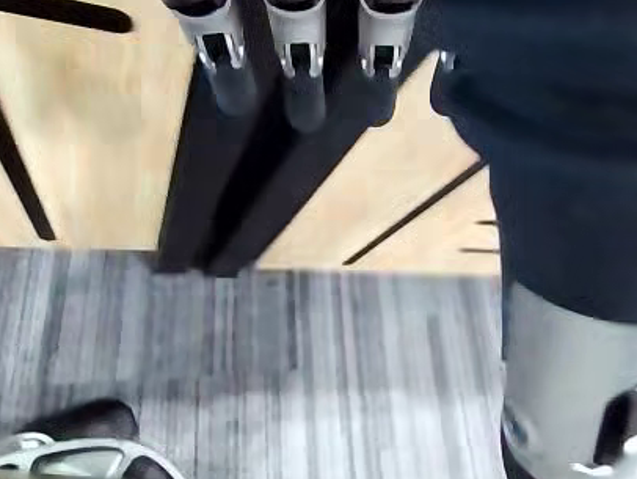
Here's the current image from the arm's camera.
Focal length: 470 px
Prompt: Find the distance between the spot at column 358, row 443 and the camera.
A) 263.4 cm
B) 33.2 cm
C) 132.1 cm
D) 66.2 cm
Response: D

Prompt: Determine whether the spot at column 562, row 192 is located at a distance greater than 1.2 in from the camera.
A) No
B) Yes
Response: B

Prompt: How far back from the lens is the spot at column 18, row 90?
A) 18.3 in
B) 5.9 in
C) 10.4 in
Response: C

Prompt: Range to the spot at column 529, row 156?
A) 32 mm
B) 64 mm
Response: B

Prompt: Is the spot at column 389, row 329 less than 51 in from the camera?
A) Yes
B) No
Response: A

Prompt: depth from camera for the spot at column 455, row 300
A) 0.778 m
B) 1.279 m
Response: A

